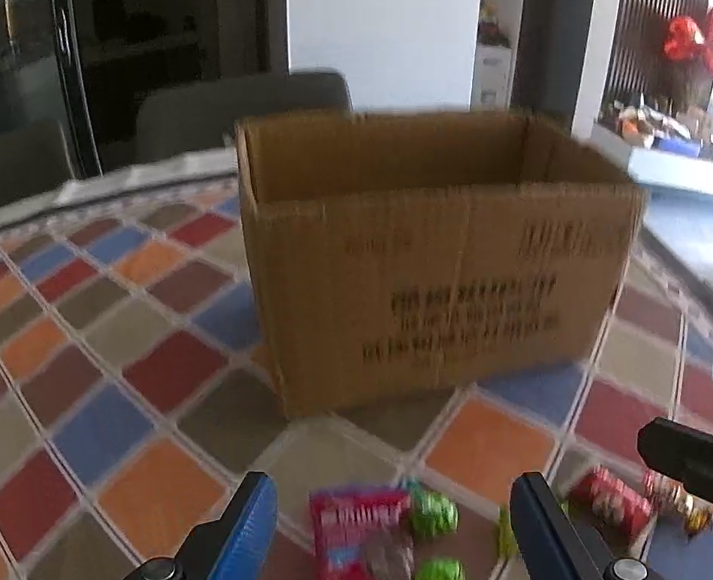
Prompt: Verify: the scattered snacks at <384, 558> has smaller depth from the camera than the table at <114, 333>.
Response: Yep.

Prompt: At what distance from the camera does the cardboard box at <437, 273> appear? (Unit: metres) A rough figure will do.
Response: 0.23

Prompt: Please compute the straight-line distance between point <302, 219> and the table at <114, 333>. (Unit: metres) A rough figure will do.
Response: 0.26

Prompt: I need to know which is nearer the camera, point <302, 219> or point <708, 149>.
Response: point <302, 219>

Prompt: Let me check the distance from the scattered snacks at <384, 558> to the cardboard box at <437, 273>. (Unit: metres) A rough figure will do.
Response: 0.15

Prompt: How far from the camera would you say point <260, 189> is? (Unit: metres) A rough figure will do.
Response: 0.33

Prompt: How far away does point <193, 149> sit from the point where this was shot? (Unit: metres) A rough figure will do.
Response: 0.72

Prompt: how far away is point <662, 545> from the camera in this shot
(Unit: metres) A rough figure will do.
Response: 0.20

